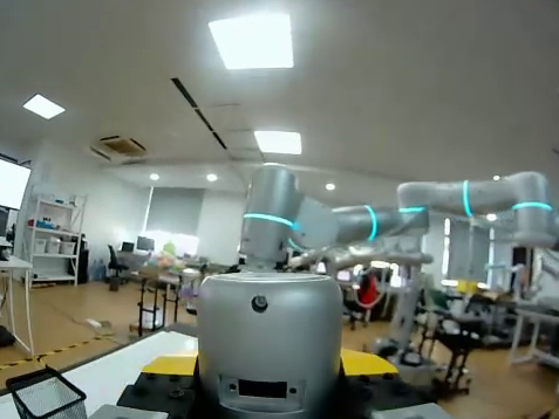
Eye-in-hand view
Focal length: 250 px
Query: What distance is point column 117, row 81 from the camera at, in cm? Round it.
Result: Around 201 centimetres.
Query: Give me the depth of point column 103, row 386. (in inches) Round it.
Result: Around 10 inches.
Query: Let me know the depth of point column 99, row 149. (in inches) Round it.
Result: Around 145 inches.
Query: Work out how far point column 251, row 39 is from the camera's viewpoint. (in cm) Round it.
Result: Around 158 centimetres.
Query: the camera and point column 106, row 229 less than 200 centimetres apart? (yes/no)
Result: No.
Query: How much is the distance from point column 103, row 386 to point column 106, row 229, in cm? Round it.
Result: Around 563 centimetres.
